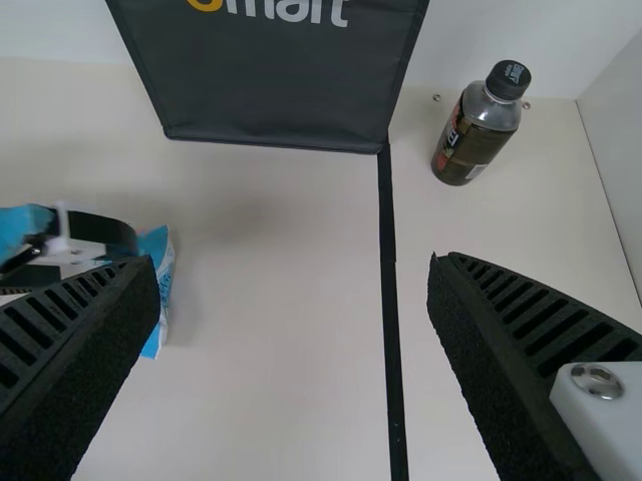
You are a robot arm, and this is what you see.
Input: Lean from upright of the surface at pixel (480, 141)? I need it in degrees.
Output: 3
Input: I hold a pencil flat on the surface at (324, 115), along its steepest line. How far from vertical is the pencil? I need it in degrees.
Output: 0
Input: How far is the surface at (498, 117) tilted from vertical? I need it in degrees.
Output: 38
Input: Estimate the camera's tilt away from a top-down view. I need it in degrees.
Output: 26
